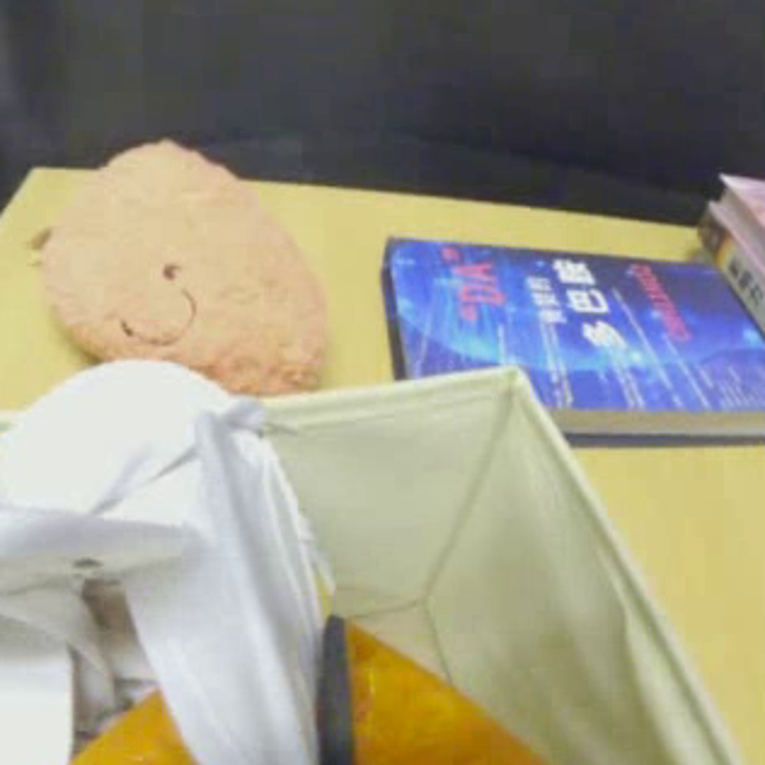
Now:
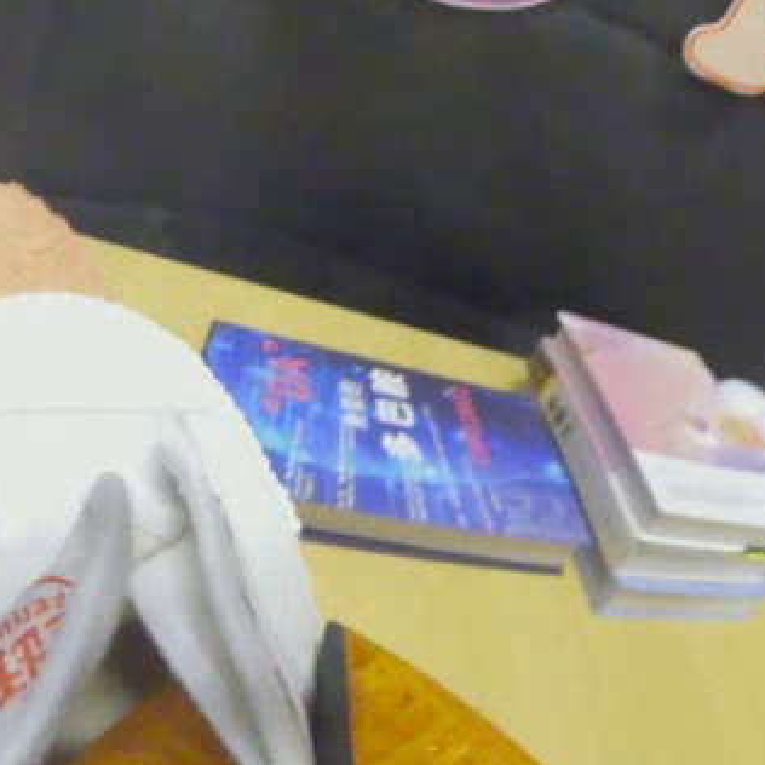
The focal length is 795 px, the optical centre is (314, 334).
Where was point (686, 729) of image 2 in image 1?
out of view
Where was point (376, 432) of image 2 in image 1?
[575, 323]
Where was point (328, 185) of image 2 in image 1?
[464, 87]
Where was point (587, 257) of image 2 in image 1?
[732, 117]
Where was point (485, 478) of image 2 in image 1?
[688, 354]
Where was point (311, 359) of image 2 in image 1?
[493, 260]
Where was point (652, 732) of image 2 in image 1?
out of view
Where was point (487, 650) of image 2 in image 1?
[724, 525]
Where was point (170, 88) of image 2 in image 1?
[284, 18]
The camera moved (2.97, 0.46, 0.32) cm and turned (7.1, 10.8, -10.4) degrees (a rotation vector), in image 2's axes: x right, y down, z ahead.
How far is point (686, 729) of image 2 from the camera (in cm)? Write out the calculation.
In image 1: out of view, so can't triangulate
Depth ≈ 39.8 cm
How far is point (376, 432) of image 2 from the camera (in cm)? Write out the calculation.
In image 1: (575, 323)
Lens distortion: too large to triangulate
Depth ≈ 50.6 cm
